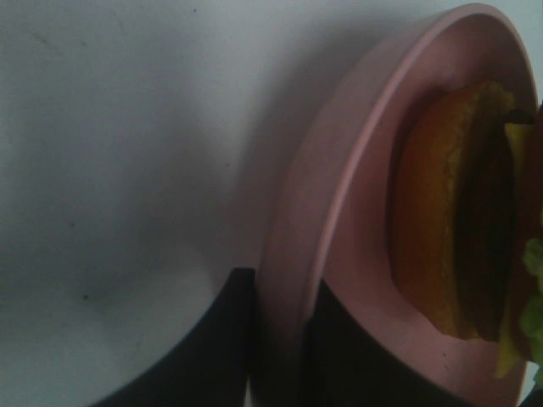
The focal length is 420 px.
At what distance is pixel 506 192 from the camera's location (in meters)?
0.144

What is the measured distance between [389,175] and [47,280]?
0.406 feet

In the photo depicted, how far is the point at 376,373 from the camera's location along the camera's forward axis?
68 millimetres

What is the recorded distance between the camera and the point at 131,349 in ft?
0.436

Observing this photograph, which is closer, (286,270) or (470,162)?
(286,270)

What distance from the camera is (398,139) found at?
0.168 m

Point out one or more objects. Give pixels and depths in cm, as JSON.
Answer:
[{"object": "burger", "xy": [458, 220], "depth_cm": 15.3}, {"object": "pink plate", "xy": [339, 170], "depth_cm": 9.0}]

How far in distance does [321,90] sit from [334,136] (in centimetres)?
7.8

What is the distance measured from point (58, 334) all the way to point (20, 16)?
0.283ft

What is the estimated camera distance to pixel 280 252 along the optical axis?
0.098 metres

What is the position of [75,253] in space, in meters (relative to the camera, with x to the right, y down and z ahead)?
(-0.056, 0.019, 0.121)

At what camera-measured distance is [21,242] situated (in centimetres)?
11.3

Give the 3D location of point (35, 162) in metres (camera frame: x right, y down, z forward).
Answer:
(-0.063, -0.007, 0.114)

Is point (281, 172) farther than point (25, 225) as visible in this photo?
Yes

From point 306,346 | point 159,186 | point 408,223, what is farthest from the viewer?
point 408,223

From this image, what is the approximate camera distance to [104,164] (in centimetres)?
12.4

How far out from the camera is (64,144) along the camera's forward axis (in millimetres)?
118

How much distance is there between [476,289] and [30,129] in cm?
14.9
